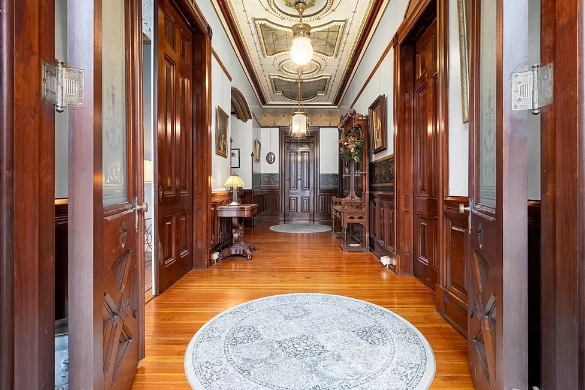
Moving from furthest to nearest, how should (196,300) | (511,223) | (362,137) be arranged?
(362,137) → (196,300) → (511,223)

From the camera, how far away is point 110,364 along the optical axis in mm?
1196

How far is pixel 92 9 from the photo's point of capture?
3.24ft

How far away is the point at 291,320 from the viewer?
7.01 feet

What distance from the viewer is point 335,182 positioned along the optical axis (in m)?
8.75

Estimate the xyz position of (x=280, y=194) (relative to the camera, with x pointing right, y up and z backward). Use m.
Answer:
(-0.34, 0.04, -8.74)

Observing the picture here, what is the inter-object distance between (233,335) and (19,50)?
6.01ft

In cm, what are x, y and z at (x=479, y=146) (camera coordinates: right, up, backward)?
(94, 24, -132)

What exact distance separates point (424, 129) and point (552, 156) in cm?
251

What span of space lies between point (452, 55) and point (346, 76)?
14.6ft

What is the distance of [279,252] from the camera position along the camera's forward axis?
180 inches

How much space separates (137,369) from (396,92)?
3.68 metres

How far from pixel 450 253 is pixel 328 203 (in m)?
6.63

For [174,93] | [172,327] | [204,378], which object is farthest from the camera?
[174,93]

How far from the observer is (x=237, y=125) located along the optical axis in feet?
23.2

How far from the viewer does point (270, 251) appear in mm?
4620

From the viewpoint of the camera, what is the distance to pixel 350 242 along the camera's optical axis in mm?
5238

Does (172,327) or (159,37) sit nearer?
(172,327)

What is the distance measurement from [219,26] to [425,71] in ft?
10.3

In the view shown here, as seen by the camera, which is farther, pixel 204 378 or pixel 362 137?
pixel 362 137

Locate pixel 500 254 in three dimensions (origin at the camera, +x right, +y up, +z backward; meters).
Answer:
(0.77, -0.22, -0.98)

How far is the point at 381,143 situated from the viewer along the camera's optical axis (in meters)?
4.09

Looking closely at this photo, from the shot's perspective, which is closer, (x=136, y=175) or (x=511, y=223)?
(x=511, y=223)
